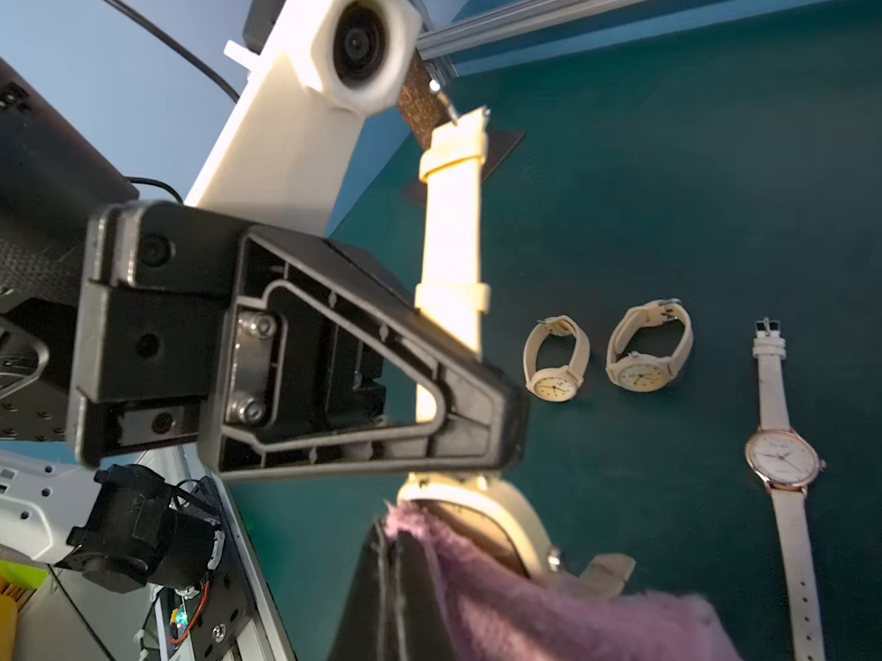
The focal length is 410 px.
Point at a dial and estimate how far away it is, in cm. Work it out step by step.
Pixel: (781, 456)
Opposite edges: (783, 431), (783, 484)
Size in the image = 484 - 431 = 53 px
Actual size ≈ 2.9 cm
Distance = focal length * actual size / size in the image = 410 * 2.9 / 53 = 22.4 cm
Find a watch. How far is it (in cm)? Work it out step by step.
Pixel: (642, 372)
Opposite edges: (649, 302), (649, 391)
Size in the image = 391 - 302 = 89 px
Actual size ≈ 6.7 cm
Distance = focal length * actual size / size in the image = 410 * 6.7 / 89 = 30.9 cm
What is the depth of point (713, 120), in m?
0.40
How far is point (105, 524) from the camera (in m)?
0.37
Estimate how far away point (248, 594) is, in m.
0.39
